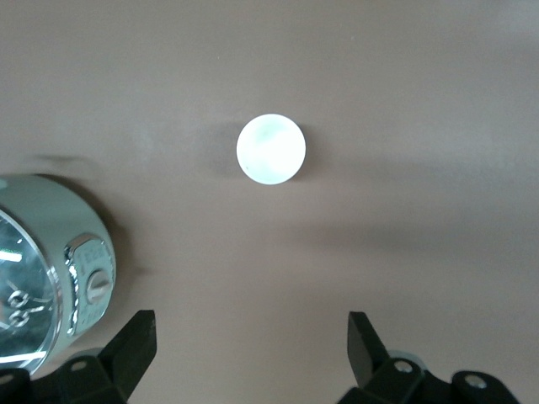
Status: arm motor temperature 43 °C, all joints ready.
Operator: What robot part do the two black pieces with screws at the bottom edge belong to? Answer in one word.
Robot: Gripper
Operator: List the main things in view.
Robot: White round object, pale green rounded item with a knob, black gripper fingers
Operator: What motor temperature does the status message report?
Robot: The motor temperature is 43 °C.
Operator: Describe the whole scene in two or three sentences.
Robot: A bright white round object sits on a plain greyish-beige surface. At the left is part of a pale green rounded item with a clear front and a knob. Two black gripper fingers reach in from the bottom edge.
Operator: Camera distance of the round silver appliance near (50, 253)? No need to be exact.
Robot: 35 centimeters
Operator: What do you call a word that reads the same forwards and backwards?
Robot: A palindrome
